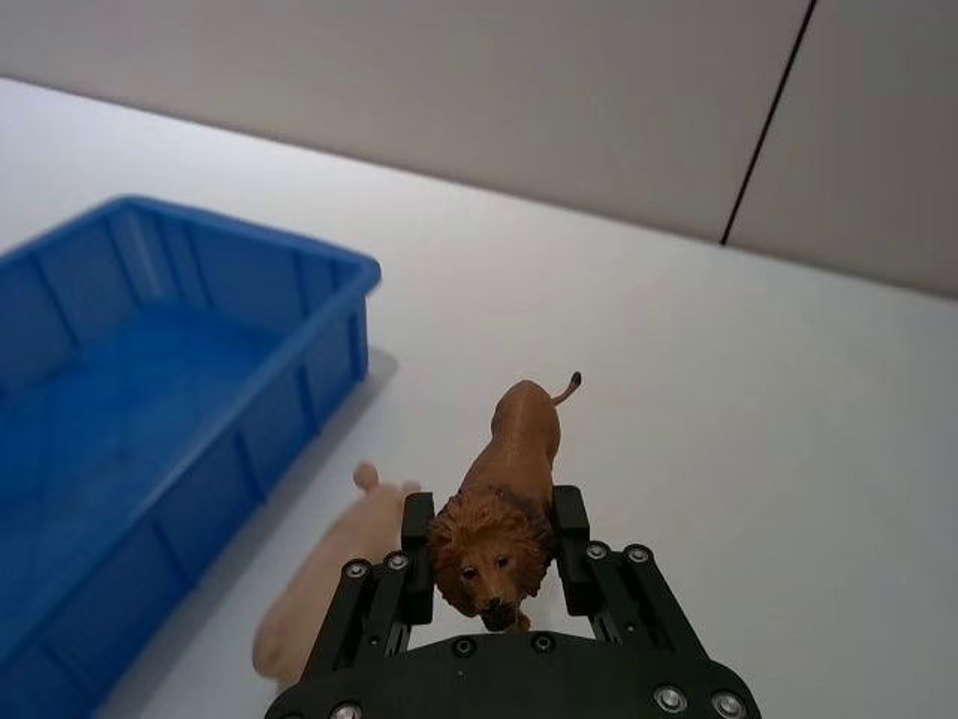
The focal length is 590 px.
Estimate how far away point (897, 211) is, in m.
0.433
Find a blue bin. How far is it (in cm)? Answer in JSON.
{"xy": [276, 426], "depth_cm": 27.0}
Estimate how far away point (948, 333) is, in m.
0.416
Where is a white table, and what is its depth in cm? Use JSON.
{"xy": [719, 388], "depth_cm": 36.2}
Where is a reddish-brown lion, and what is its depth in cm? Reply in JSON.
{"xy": [517, 448], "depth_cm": 17.0}
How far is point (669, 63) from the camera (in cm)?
43.6
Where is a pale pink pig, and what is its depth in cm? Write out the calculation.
Position in the image: (322, 577)
Edges: (270, 677), (392, 484)
Span in pixels = √((392 − 270)² + (677 − 484)²) = 228 px
Physical span ≈ 8.2 cm
Depth = focal length × physical span ÷ span in pixels = 590 × 8.2 ÷ 228 = 21.2 cm
